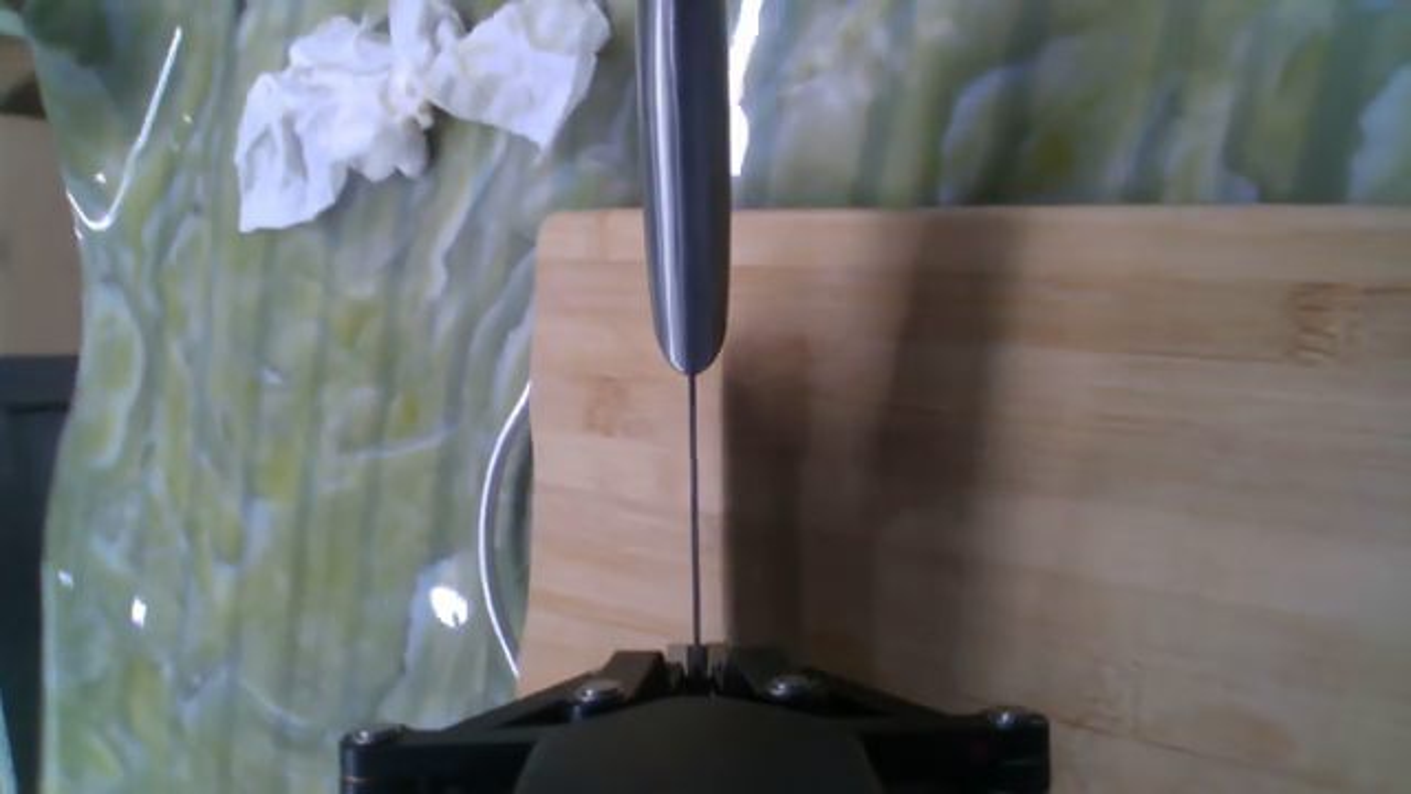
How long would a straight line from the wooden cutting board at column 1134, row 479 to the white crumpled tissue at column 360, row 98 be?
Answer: Approx. 32.2 cm
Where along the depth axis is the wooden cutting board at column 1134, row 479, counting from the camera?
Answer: Approx. 26.1 cm
